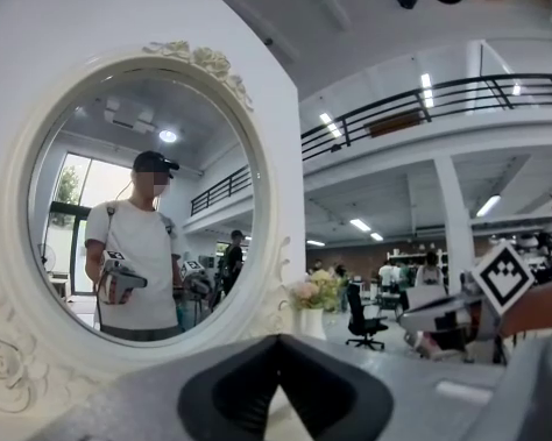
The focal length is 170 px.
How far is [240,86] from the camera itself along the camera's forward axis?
415 millimetres

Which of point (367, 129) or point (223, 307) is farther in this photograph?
point (367, 129)

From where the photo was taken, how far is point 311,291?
485 millimetres

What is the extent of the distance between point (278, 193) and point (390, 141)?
93.01 inches

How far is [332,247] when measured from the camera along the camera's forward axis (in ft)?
16.22

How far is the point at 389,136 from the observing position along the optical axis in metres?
2.06

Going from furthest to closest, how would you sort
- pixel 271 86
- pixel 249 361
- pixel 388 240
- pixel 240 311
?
pixel 388 240 → pixel 271 86 → pixel 240 311 → pixel 249 361

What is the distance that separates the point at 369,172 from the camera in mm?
2211

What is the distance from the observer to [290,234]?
54.5 centimetres

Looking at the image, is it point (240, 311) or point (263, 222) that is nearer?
point (240, 311)

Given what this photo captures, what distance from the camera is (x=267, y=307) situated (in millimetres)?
384

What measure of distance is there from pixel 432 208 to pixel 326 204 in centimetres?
273.4

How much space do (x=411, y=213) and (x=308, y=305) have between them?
15.294ft

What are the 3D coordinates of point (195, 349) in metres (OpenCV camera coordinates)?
(-0.137, 0.214, 0.230)

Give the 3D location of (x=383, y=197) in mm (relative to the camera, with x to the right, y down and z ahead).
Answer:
(2154, -515, 3282)

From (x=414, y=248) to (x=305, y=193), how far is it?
449.9cm

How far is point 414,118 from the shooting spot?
208.5 centimetres
